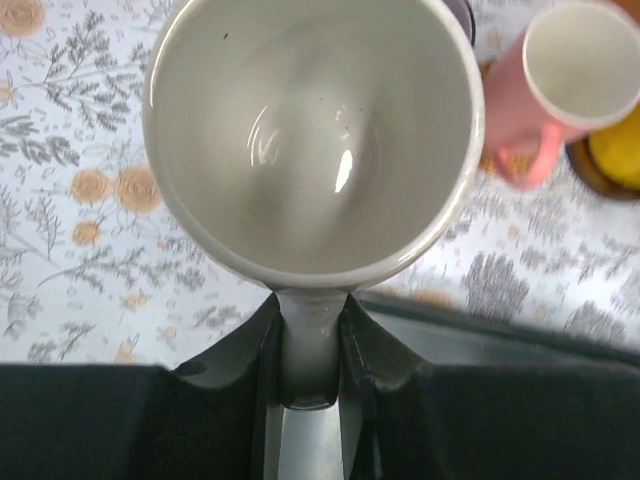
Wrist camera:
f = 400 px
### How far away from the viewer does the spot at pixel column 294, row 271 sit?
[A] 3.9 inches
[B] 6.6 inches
A

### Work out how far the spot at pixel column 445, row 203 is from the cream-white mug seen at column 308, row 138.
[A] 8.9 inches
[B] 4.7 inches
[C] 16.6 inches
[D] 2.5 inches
D

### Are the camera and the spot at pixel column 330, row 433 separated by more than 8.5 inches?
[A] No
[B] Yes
B

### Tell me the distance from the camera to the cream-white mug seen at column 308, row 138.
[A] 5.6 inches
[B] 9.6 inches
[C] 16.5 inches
A

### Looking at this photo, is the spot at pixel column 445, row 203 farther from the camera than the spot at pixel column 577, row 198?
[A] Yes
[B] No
B

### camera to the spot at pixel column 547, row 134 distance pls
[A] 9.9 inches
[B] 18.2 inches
A

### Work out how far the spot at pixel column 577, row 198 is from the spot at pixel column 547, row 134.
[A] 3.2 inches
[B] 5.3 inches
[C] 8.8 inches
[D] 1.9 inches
B

